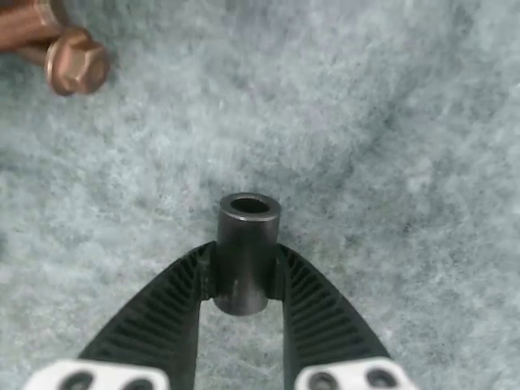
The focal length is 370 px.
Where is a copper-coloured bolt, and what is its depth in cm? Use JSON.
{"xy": [75, 61], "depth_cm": 10.0}
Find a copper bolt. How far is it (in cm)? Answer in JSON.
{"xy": [31, 20], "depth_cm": 9.1}
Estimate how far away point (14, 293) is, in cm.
12.7
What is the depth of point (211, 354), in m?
0.14
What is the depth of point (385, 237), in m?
0.13
